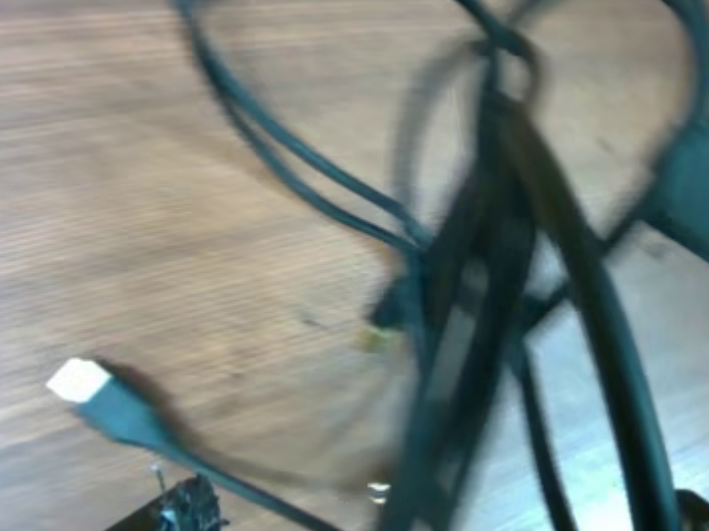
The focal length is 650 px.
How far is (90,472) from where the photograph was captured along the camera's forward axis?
25.8 centimetres

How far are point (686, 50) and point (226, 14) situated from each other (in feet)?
0.919

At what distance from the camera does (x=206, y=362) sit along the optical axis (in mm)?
275

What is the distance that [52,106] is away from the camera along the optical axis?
26.6 centimetres

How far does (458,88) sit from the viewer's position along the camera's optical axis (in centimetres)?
32.7

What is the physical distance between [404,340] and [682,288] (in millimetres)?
187

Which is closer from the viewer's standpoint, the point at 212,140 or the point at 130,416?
the point at 130,416

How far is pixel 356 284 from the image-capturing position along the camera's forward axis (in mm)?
300

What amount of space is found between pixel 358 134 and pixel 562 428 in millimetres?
184

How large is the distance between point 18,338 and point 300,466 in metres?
0.119

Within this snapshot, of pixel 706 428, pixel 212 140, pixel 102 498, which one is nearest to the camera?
pixel 102 498

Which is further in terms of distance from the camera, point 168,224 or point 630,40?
point 630,40

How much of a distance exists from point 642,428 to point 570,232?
3.0 centimetres

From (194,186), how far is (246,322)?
60 mm

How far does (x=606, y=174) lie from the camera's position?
1.167 ft

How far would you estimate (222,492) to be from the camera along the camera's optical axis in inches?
10.74

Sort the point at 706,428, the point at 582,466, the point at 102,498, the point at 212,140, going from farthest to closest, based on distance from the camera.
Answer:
the point at 706,428
the point at 582,466
the point at 212,140
the point at 102,498

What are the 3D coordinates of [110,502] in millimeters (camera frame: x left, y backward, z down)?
(92, -259, 91)

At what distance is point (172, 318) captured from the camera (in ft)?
0.895

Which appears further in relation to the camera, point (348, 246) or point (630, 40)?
point (630, 40)

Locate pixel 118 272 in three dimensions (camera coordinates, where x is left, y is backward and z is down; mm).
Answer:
(90, -268, 3)

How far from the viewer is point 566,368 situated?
33.5 cm

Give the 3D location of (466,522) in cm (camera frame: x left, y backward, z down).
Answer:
(-5.5, -30.8, 12.6)
